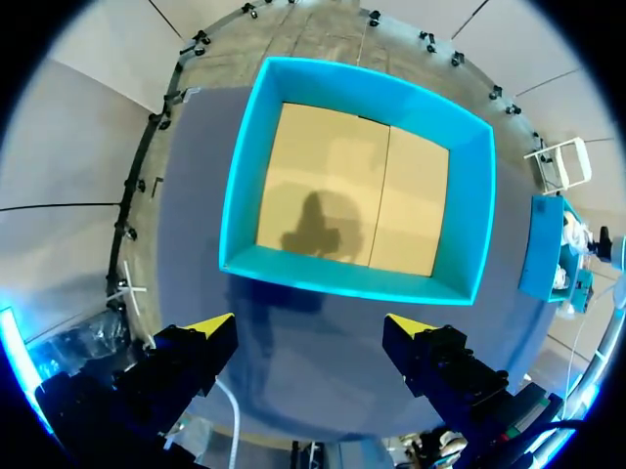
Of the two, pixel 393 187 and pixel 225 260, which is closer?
pixel 225 260

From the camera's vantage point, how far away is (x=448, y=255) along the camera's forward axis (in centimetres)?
32.7

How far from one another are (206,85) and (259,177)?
1381mm

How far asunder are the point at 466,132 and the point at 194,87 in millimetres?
1646

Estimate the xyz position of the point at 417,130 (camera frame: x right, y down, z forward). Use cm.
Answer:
(20.6, -21.1, 32.3)

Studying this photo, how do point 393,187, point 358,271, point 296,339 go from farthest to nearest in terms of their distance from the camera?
point 296,339 > point 393,187 > point 358,271

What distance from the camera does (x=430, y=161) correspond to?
34.6 cm

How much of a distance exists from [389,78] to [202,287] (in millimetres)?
497

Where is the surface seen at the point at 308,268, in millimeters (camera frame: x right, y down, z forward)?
(-4, 41, 294)

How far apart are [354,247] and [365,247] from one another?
0.066 ft

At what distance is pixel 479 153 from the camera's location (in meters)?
0.247

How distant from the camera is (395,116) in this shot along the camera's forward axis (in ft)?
0.991

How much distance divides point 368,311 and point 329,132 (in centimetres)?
35.3

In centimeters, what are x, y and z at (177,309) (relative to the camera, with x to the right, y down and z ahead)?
(-31.2, 16.4, 39.0)

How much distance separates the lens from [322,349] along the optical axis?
398 millimetres

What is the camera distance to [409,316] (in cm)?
38.9

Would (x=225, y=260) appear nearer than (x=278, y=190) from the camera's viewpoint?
Yes

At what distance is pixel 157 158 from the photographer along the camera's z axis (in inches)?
42.97

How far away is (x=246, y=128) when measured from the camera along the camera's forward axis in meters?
0.216

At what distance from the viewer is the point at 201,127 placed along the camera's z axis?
0.344 m

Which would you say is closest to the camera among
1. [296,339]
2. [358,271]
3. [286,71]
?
[286,71]

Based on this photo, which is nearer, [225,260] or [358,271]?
[225,260]

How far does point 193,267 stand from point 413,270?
44.6 cm
